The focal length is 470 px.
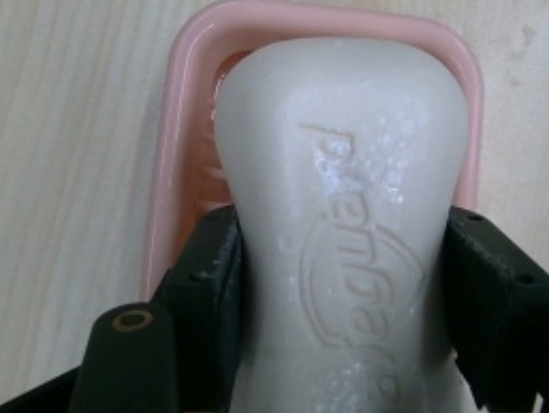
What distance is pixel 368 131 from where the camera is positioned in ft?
0.256

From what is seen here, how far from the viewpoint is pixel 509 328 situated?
68mm

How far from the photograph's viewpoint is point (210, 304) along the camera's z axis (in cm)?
7.0

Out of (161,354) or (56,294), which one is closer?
(161,354)

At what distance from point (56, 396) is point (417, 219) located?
2.46 inches

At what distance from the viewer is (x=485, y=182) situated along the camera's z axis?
151mm

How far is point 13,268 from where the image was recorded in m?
0.153

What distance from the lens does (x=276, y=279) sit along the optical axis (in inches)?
3.14

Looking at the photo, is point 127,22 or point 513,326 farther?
point 127,22

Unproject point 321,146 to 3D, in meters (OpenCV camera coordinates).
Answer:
(0.008, -0.010, 0.079)

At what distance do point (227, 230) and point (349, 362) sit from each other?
0.105ft

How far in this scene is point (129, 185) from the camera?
154 millimetres

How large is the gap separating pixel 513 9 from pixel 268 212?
0.129 meters

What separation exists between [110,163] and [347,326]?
0.107 m

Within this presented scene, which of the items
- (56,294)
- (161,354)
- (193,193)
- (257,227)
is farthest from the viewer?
(56,294)

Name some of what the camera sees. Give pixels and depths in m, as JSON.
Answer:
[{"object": "pink soap dish", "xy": [178, 135], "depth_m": 0.124}]

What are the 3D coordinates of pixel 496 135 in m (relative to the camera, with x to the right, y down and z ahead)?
(0.075, -0.024, 0.152)

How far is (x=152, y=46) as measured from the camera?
0.509 feet
